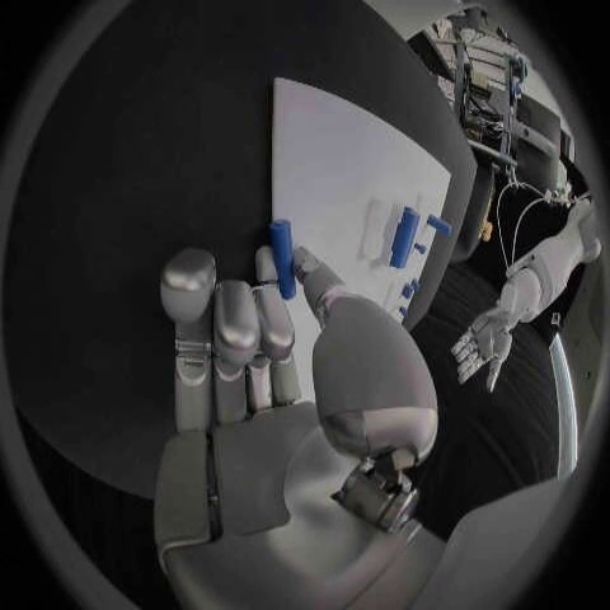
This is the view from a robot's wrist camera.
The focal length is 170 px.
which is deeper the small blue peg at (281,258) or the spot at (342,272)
the spot at (342,272)
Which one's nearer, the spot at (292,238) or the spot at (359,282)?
the spot at (292,238)
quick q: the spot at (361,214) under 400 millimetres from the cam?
yes
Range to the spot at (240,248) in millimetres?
about 129 millimetres
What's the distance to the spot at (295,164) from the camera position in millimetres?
about 111 millimetres
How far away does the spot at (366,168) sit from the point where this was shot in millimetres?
about 143 millimetres
